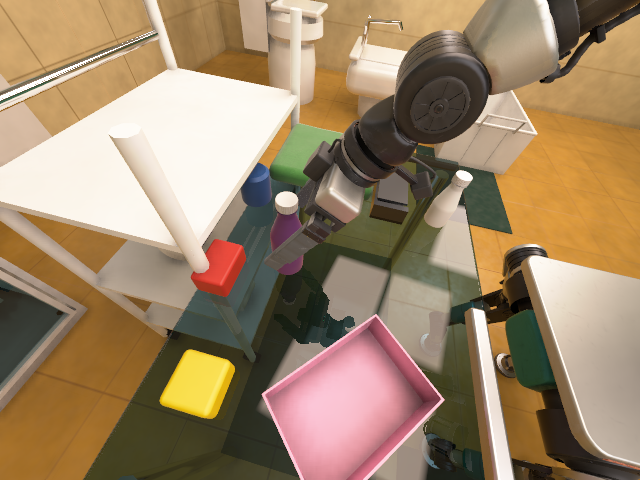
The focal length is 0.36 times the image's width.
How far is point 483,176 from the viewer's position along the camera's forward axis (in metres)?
1.975

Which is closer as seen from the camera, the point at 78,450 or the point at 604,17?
the point at 604,17

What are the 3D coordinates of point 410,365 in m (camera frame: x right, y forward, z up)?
(0.134, 0.370, -0.186)

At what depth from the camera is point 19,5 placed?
4.363ft

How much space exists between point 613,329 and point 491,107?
256.3 cm

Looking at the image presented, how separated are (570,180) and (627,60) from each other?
5.109 ft

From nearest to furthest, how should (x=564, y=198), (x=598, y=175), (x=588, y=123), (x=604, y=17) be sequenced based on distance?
(x=604, y=17) < (x=564, y=198) < (x=598, y=175) < (x=588, y=123)

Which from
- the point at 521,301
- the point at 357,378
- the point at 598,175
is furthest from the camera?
the point at 598,175

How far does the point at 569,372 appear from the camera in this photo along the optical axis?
0.413 m

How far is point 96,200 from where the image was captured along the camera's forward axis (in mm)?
417

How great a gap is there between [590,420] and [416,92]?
1.762ft

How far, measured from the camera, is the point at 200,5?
2561 mm

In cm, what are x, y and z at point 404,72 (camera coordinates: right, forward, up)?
(6.8, 20.0, 13.4)

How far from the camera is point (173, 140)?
1.753 feet

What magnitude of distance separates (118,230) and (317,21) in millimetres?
2370

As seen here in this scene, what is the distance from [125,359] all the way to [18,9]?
1922 millimetres

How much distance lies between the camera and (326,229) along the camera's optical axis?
10.90 inches

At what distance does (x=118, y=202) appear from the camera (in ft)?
1.372

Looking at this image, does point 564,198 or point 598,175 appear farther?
point 598,175

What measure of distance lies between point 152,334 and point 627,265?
2.687 m

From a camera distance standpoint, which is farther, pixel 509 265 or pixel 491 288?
pixel 491 288

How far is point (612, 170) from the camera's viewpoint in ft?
7.267

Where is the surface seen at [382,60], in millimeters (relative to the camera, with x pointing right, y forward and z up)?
(493, 1973, 1417)
